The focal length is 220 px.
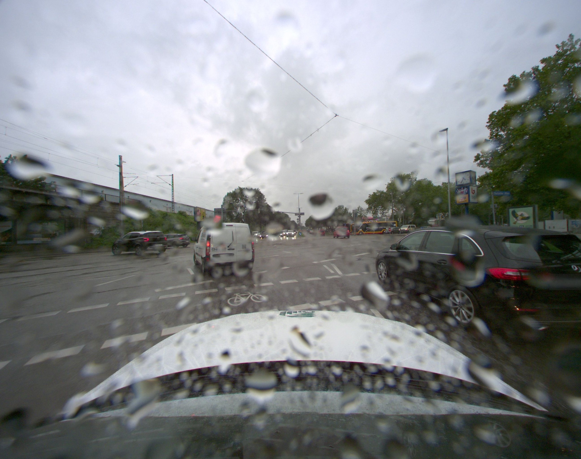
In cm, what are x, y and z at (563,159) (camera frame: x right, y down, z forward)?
(2439, -615, 1968)

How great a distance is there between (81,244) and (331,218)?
5667 centimetres

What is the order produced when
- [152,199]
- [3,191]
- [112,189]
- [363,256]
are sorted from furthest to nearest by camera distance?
[152,199]
[112,189]
[3,191]
[363,256]

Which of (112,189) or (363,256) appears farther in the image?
(112,189)

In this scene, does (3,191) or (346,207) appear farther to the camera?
(346,207)

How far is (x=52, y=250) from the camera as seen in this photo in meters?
25.1

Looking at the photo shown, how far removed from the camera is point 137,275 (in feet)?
25.7

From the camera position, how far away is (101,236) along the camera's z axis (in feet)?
96.4

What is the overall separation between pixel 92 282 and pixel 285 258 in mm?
7382

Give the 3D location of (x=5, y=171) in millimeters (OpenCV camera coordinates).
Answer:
(-45837, -8902, 34451)

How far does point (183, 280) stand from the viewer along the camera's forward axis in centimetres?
655

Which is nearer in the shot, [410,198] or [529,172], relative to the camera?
[529,172]

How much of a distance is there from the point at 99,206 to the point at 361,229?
5085 centimetres

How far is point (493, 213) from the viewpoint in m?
10.1

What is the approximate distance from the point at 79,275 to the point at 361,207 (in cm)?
6421

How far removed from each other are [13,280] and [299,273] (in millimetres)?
10301

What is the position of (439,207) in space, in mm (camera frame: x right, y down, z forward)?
(47806, -6747, 71882)

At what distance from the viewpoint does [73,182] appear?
51856mm

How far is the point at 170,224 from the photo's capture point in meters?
35.8

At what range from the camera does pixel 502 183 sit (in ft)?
70.0

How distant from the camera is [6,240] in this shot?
23.5 metres

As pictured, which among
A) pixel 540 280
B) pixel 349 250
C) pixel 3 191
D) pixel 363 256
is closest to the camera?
pixel 540 280

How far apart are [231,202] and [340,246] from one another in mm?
46075
